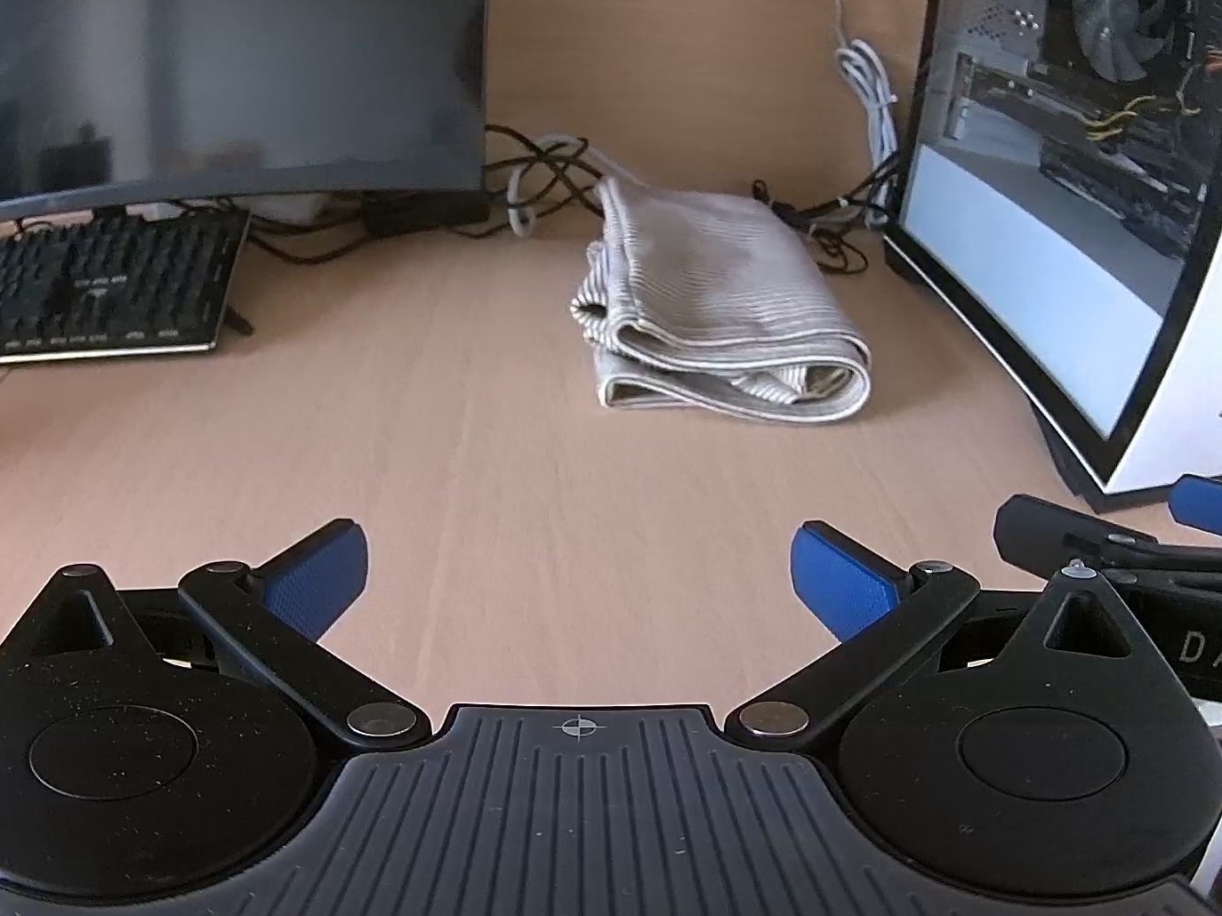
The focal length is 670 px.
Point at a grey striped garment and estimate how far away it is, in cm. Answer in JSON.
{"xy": [720, 301], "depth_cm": 37.0}
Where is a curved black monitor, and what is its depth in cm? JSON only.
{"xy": [166, 2], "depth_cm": 33.1}
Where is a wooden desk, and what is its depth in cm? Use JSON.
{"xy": [440, 453], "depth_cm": 32.8}
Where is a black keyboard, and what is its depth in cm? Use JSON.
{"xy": [49, 294], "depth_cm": 36.9}
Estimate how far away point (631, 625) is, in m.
0.249
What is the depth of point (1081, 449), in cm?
30.3
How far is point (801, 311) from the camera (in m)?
0.359
